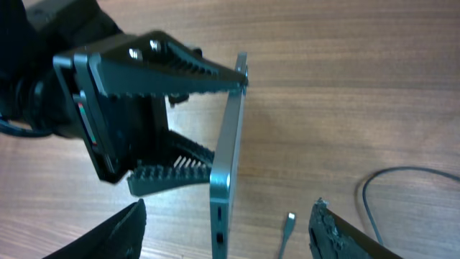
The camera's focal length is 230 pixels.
<question>Need the left-right offset of the phone at pixel (229, 137) wrt the fingertips. Report lengths in centimeters. Leave out the unit. Use signs: + is left.</question>
<answer>-0.1</answer>
<question>Should the arm shift up or down, in the image from its camera, to be aimed at the phone at pixel (229, 137)?</question>
<answer>up</answer>
<question>Along the direction of approach, how far does the phone at pixel (229, 137) lie ahead of the tips? Report lengths in centimeters. Leave out the unit.</question>
<answer>2.0</answer>
